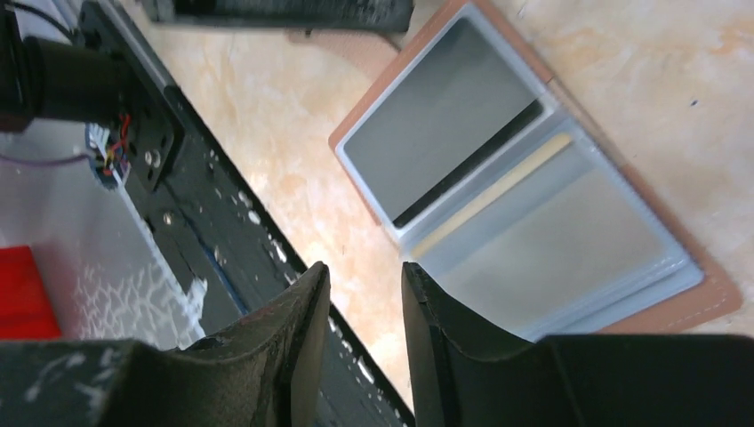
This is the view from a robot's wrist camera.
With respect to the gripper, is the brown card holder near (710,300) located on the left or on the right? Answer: right
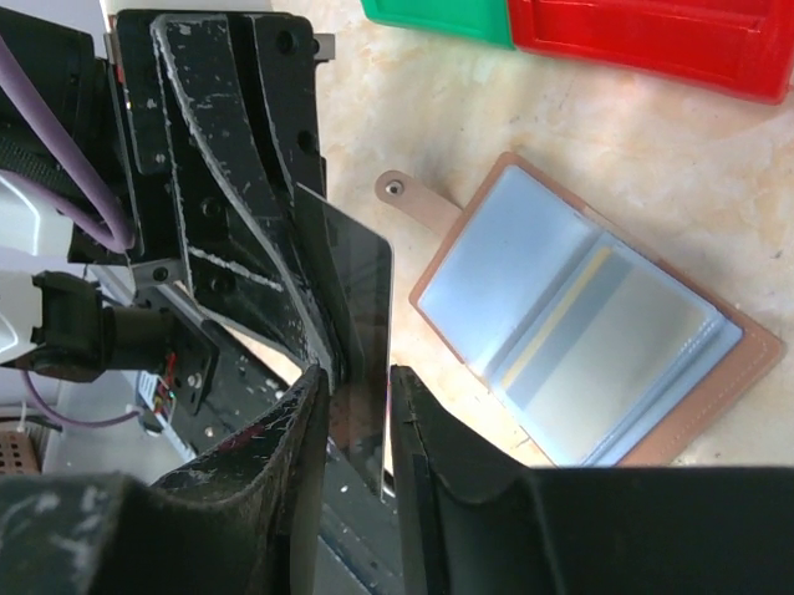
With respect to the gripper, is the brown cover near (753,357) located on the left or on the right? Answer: right
